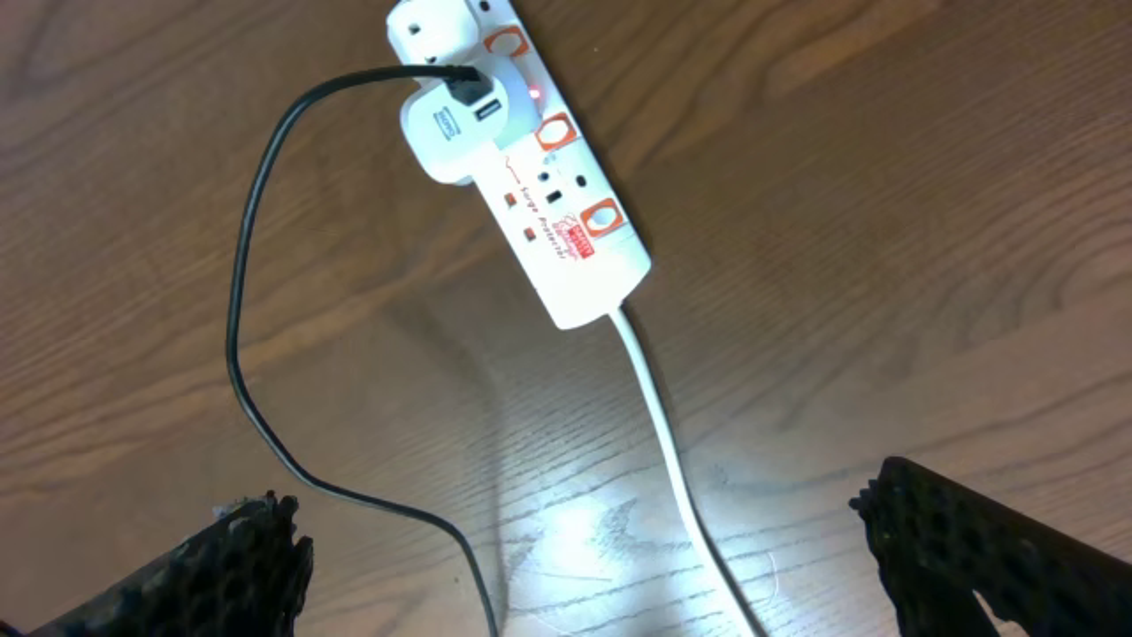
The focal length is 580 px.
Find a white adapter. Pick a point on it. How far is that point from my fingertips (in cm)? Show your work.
Where the fingertips would meet: at (559, 527), depth ≈ 9.5 cm
White adapter: at (501, 142), depth ≈ 29.3 cm
Ahead = object depth - fingertip depth = 29.3 - 9.5 = 19.8 cm
Right of the fingertips ≈ -3.0 cm
Down from the fingertips ≈ -12.3 cm
Straight-line distance = sqrt(ahead^2 + right^2 + down^2) = sqrt(19.8^2 + (-3.0)^2 + (-12.3)^2) = 23.5 cm
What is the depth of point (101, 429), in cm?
40.4
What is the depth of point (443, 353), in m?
0.37
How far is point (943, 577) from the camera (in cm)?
7.7
